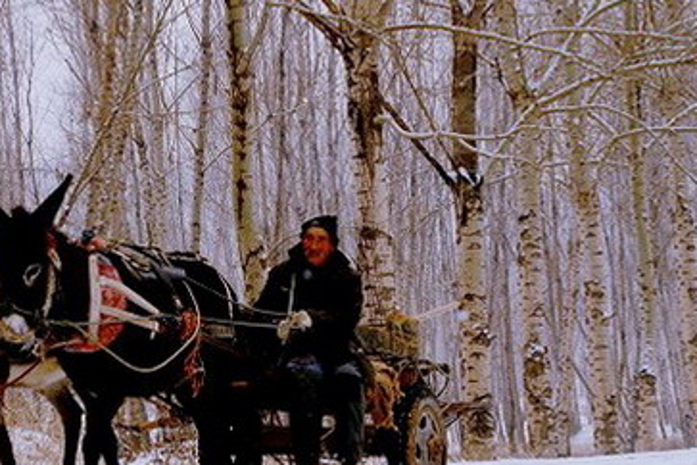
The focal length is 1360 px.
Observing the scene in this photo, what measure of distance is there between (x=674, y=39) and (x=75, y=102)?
22.4 meters

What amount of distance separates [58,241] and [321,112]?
97.9 ft

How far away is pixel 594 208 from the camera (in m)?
23.4

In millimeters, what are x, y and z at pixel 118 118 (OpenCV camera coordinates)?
(-2891, -1439, 16984)

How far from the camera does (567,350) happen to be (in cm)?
3955

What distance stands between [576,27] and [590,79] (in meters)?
0.88

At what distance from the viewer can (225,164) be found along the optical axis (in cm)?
4007

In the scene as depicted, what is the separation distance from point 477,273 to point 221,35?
399 inches

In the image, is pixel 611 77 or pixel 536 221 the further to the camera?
pixel 536 221

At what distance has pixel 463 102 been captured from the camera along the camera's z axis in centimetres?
1698

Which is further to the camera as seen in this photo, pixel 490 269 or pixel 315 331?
pixel 490 269

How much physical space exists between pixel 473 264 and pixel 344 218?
907 inches

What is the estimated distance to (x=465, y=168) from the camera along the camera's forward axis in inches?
651

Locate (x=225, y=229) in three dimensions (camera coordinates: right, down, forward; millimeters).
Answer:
(-4096, -98, 45357)

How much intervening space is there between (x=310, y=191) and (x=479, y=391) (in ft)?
60.8

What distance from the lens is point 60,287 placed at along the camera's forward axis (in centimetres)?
710

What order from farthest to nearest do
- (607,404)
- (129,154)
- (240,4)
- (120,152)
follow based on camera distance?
1. (129,154)
2. (607,404)
3. (120,152)
4. (240,4)

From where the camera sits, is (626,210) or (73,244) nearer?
(73,244)

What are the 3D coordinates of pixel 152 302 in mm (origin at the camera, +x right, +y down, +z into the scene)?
(-1114, 399, 7703)

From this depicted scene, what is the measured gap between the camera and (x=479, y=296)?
1674 cm

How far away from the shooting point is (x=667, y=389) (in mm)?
56829

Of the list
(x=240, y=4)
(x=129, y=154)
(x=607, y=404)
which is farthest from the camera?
(x=129, y=154)

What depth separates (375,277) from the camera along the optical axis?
46.1ft
